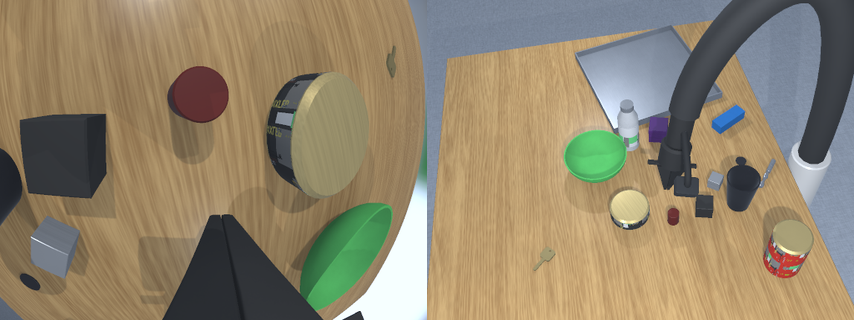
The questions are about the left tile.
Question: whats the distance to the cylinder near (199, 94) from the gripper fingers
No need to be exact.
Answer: 65mm

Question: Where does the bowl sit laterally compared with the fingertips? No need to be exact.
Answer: right by 200mm

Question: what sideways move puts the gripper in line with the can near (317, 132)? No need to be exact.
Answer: right by 54mm

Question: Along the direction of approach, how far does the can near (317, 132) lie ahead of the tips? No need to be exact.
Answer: 11mm

